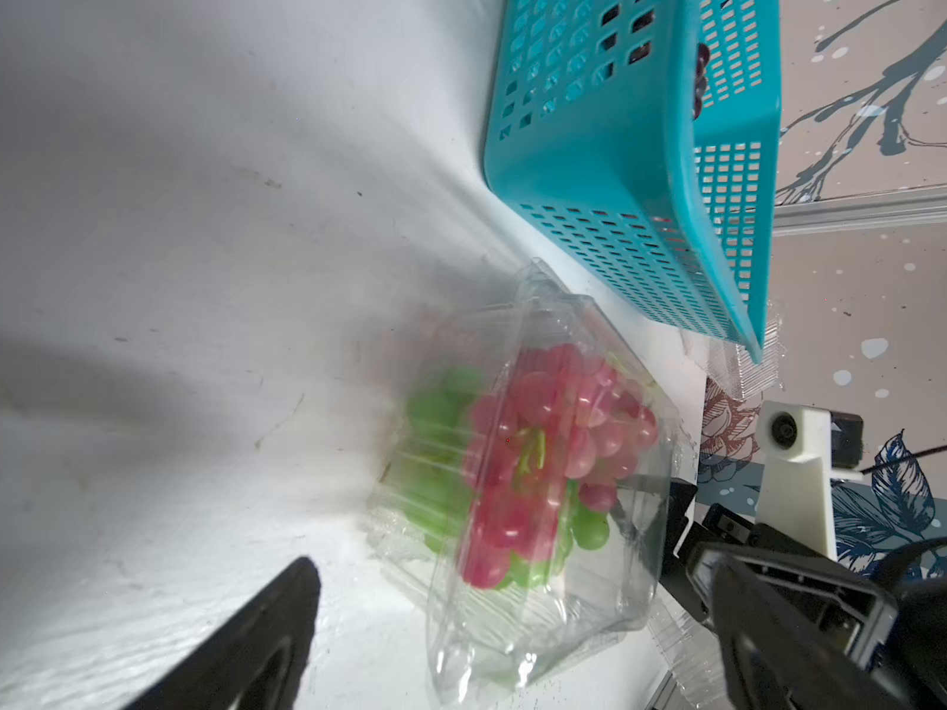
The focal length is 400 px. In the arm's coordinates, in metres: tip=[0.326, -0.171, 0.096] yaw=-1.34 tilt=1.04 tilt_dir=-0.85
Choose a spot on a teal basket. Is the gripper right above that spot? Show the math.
Teal basket: at (646, 188)
Where the gripper would land: (321, 494)
Gap right in the picture ≈ 0.065 m
Gap up in the picture ≈ 0.099 m
Picture right, in the arm's axes = (cos(yaw), sin(yaw)) = (cos(-1.34), sin(-1.34)) = (0.229, -0.973)
Picture up, in the arm's axes = (-sin(yaw), cos(yaw)) = (0.973, 0.229)
Move = gap right * picture right + gap up * picture up = 0.065 * (0.229, -0.973) + 0.099 * (0.973, 0.229) = (0.111, -0.041) m
Target = tip + move = (0.326, -0.171) + (0.111, -0.041) = (0.437, -0.212) m
Length of the move = sqrt(0.111^2 + (-0.041)^2) = 0.118 m
Lined up (within 0.02 m)? 0.118 >= 0.02, so no
